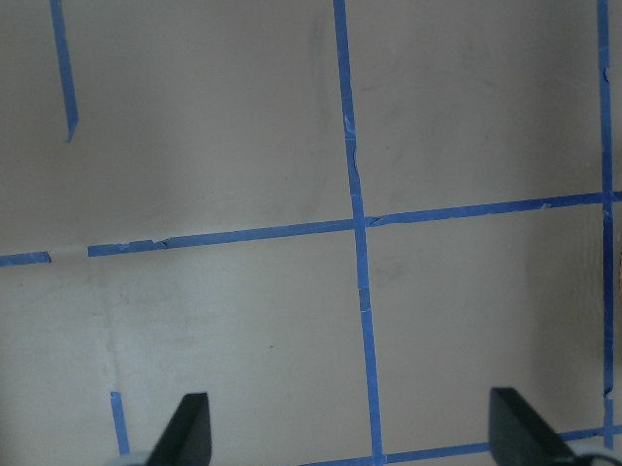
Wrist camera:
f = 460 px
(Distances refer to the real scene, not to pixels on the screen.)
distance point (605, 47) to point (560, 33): 0.045 meters
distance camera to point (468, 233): 0.433 meters
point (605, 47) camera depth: 0.416 meters
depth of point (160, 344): 0.435 meters
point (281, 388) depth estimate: 0.446 meters
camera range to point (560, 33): 0.412 meters
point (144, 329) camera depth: 0.433 meters
